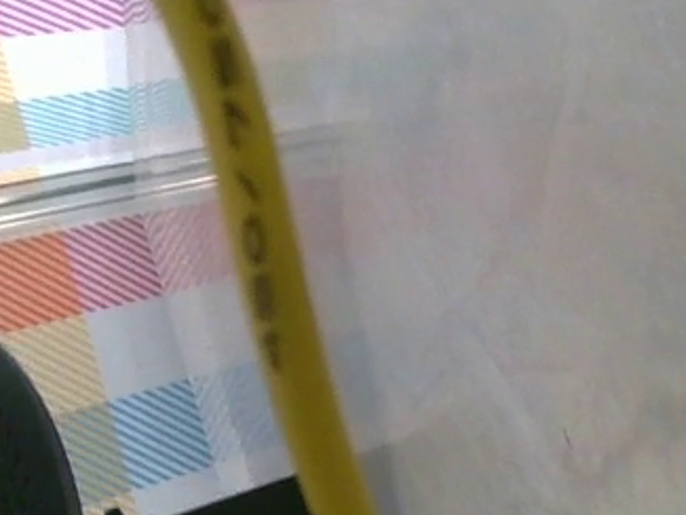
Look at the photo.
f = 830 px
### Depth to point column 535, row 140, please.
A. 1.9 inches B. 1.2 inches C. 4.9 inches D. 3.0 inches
C

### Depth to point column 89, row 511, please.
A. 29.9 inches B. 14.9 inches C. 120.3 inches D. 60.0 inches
A

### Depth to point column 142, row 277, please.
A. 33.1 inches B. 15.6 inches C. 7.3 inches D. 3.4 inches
A

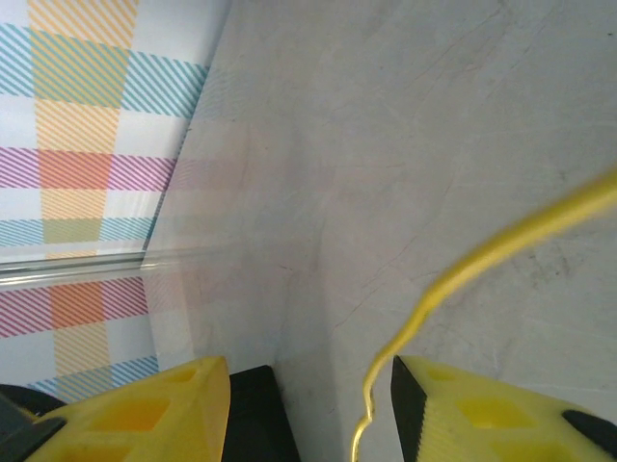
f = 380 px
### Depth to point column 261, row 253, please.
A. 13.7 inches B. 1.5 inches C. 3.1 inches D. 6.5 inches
A

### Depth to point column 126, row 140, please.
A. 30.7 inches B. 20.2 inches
B

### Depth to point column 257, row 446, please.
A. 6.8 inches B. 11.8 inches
B

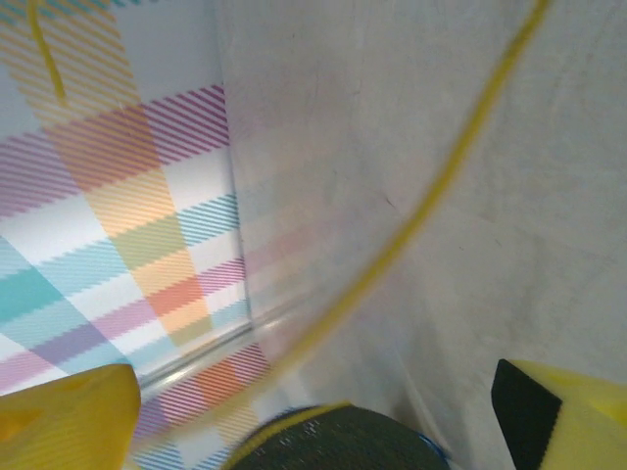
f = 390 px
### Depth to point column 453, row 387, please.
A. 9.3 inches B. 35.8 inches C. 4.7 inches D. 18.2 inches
A

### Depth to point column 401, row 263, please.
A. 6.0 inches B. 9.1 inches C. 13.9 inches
B

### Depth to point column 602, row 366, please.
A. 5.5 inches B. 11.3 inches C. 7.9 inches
A

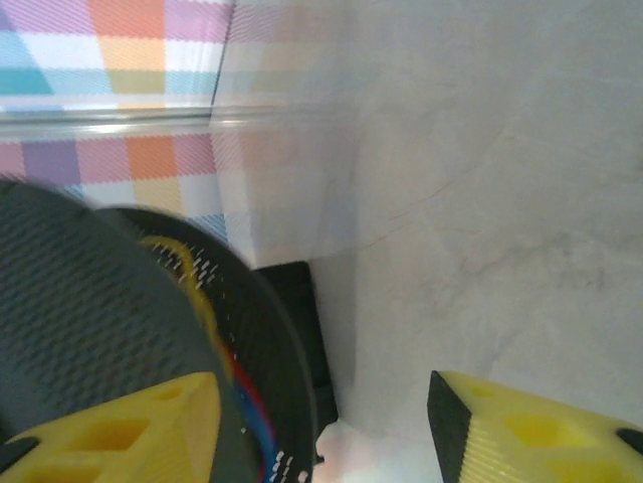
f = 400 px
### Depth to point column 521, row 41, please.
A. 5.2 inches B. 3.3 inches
A

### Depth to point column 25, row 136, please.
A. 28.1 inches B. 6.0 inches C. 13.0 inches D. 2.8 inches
A

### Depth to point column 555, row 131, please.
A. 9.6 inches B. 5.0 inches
B

